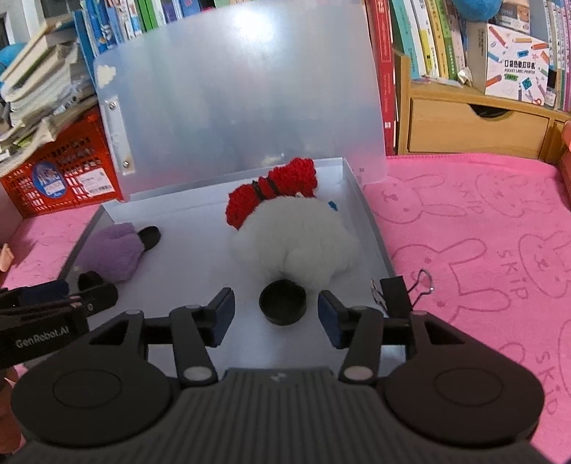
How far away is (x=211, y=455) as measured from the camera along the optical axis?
0.033m

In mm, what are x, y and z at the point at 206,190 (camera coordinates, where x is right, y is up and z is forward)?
(-84, 44, 282)

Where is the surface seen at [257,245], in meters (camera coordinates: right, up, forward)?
(-0.020, -0.009, 0.198)

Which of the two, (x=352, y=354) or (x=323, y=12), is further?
(x=323, y=12)

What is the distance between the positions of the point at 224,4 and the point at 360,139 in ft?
0.725

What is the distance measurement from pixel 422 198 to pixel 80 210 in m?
0.483

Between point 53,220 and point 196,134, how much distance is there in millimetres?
337

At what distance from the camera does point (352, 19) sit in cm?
21.6

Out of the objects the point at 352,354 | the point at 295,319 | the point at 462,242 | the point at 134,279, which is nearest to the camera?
the point at 352,354

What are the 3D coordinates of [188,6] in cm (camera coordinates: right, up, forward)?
(-10.8, 25.6, 21.7)

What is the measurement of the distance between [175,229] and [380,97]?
10.30 inches

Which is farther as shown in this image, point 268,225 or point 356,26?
point 356,26

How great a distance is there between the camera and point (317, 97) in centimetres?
25.7

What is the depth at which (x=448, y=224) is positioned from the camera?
22.5 cm

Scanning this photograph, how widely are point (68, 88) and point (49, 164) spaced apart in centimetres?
17.3

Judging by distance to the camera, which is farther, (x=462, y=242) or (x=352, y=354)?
(x=462, y=242)

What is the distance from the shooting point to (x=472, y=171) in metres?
0.274

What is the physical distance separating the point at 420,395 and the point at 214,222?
24.6cm

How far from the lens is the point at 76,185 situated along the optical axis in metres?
0.341

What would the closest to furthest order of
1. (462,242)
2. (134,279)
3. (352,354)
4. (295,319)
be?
(352,354) < (295,319) < (462,242) < (134,279)

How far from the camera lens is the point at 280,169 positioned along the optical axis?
24.0cm

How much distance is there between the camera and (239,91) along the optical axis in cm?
25.6

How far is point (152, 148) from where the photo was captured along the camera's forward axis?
0.906 ft
